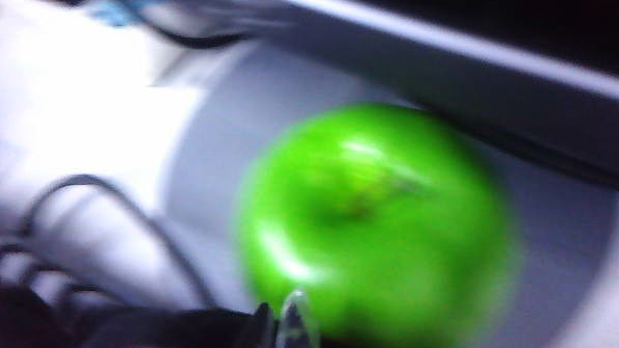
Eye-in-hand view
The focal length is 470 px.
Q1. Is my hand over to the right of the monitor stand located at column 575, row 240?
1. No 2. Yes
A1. 1.

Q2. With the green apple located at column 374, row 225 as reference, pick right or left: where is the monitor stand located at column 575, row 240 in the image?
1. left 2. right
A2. 2.

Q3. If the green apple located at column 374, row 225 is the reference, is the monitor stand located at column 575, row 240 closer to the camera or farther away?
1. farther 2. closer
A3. 1.

